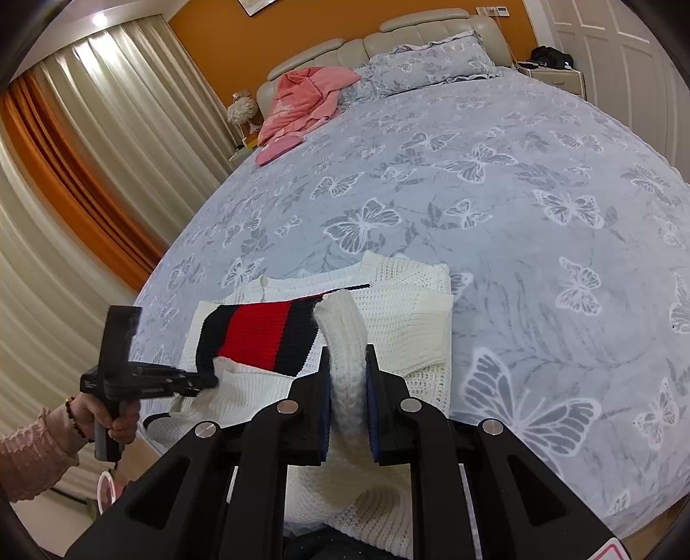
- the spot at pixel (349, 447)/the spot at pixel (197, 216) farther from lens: the spot at pixel (197, 216)
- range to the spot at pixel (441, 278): 0.29 metres
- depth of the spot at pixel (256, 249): 0.55 metres
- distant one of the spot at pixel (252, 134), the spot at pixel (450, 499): the spot at pixel (252, 134)
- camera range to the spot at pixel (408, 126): 0.70 metres
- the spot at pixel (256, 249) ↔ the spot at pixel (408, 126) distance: 0.59 metres
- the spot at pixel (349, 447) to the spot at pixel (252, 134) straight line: 2.52 metres
